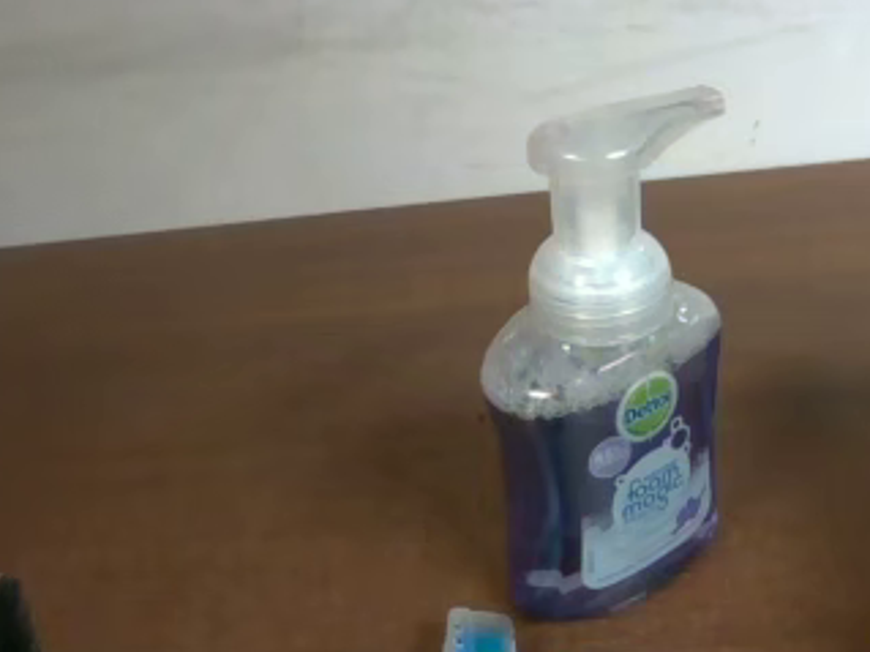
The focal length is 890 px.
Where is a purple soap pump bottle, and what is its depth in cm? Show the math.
Position in the image: (601, 358)
Endpoints: (489, 351), (716, 354)
Apparent size = sqrt((716 - 489)^2 + (354 - 351)^2) = 227 px
Actual size: about 7.0 cm
Depth = focal length * actual size / apparent size = 890 * 7.0 / 227 = 27.4 cm
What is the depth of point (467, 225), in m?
0.599
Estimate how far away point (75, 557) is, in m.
0.362
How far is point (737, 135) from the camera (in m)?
0.605
